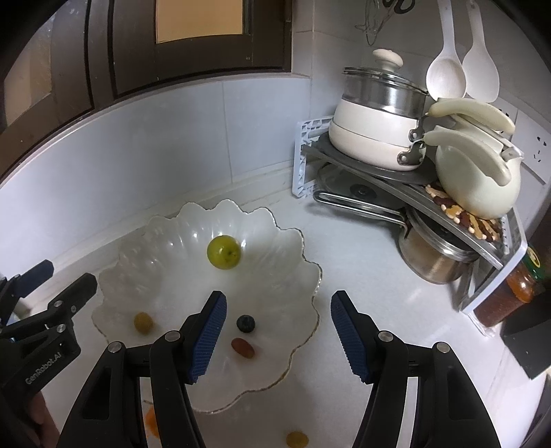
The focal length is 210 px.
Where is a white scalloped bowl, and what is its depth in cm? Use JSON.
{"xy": [163, 274], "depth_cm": 28.3}
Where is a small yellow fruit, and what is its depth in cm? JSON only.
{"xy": [222, 251], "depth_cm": 27.8}
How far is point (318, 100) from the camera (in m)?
0.378
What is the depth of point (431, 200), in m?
0.237
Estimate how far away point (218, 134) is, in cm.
32.1
